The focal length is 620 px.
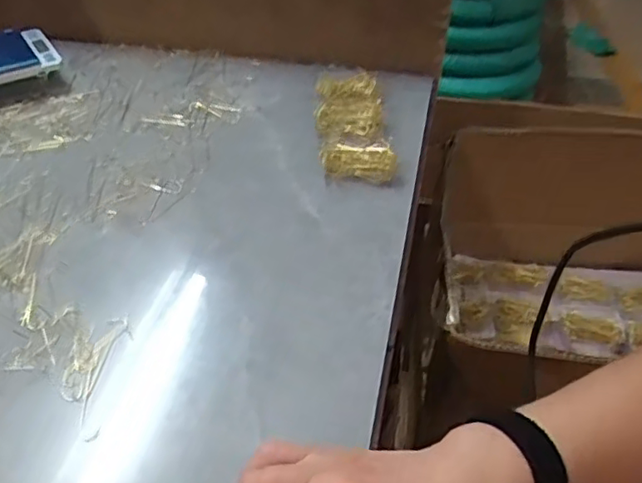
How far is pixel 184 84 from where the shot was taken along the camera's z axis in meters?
0.77

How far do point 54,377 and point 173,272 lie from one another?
119 millimetres

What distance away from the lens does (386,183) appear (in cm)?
59.9

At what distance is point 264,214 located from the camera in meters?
0.56

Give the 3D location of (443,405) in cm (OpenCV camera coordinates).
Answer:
(13.6, 18.2, 68.5)

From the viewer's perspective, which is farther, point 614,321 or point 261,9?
point 614,321

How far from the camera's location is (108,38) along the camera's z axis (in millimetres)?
896

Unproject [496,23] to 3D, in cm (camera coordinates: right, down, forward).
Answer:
(47.5, -58.7, 166.8)

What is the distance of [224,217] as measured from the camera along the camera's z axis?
1.846 ft

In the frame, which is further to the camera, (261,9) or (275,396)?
(261,9)

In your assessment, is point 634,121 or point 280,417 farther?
point 634,121

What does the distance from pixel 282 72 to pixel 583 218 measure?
20.52 inches

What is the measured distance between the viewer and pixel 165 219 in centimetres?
57.0

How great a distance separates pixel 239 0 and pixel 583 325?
60.3cm

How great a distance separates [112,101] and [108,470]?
0.48 metres

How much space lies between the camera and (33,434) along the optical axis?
1.330 feet

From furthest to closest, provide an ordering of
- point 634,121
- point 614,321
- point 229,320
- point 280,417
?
point 634,121
point 614,321
point 229,320
point 280,417

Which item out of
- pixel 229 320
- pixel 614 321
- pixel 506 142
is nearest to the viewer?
pixel 229 320

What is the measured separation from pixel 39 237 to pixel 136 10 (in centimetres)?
41.5

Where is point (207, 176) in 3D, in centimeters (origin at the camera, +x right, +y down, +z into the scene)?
(-11.2, -6.4, 60.9)

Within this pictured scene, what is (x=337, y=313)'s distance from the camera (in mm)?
479

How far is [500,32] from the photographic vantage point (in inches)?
66.97

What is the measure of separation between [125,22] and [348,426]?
683mm
